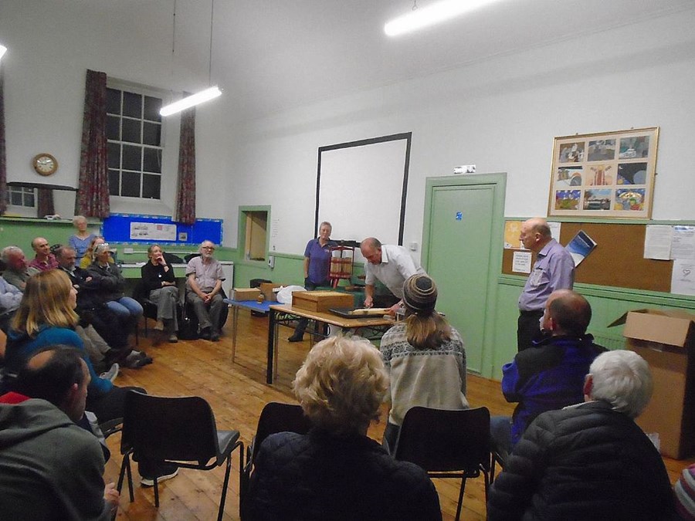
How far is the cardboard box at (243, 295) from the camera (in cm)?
514.1
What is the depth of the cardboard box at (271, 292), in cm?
528.5
